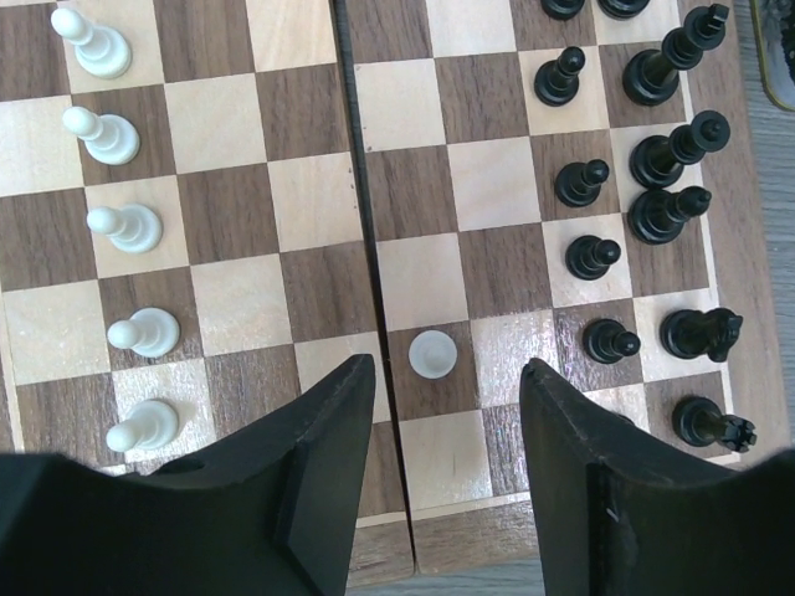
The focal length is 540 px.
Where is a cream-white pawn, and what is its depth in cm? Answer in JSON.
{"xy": [107, 133], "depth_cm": 16.5}
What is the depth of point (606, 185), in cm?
19.2
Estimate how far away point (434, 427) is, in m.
0.183
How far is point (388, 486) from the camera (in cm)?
18.1
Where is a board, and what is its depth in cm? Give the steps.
Position in the image: (470, 148)
Opposite edges: (382, 287), (763, 233)
Size in pixels = sqrt((763 - 382)^2 + (287 - 233)^2) = 385 px
Actual size ≈ 14.1 cm
Depth = focal length * actual size / size in pixels = 540 * 14.1 / 385 = 19.8 cm
